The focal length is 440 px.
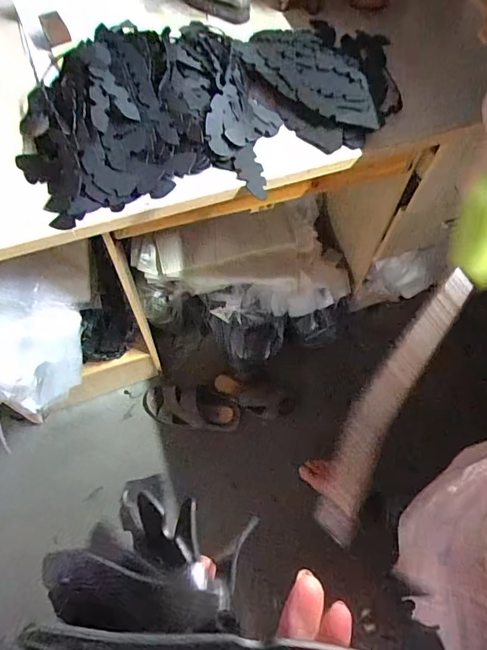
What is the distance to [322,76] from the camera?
27.58 inches

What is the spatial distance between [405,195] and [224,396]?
675mm

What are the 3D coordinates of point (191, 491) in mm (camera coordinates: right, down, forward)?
(-138, 443, 1179)

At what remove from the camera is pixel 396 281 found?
116.7 cm

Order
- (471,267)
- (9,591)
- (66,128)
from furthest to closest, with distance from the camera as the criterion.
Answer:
(9,591)
(66,128)
(471,267)

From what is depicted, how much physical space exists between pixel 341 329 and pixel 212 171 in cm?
69.6

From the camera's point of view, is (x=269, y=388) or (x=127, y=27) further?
(x=269, y=388)

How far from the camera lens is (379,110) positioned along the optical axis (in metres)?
0.698

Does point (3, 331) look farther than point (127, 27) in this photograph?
Yes

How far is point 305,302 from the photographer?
115.5cm

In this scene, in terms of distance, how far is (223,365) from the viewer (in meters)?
1.317

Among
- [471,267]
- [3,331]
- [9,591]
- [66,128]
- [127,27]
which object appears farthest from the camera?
[9,591]

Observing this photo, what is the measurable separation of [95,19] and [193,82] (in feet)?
1.503

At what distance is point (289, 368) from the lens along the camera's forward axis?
1.244m

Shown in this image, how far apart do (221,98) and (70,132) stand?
22.7 cm

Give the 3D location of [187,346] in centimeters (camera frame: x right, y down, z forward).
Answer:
(-16.4, 6.3, 130.2)

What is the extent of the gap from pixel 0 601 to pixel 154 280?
0.888 meters

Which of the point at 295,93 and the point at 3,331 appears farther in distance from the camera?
the point at 3,331

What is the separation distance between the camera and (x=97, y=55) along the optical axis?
0.662 m

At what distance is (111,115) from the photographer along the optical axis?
63.7cm

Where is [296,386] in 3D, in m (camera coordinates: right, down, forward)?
(0.146, 0.171, 1.233)

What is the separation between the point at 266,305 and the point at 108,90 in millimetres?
631

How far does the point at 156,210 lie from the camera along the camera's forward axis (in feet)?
2.144
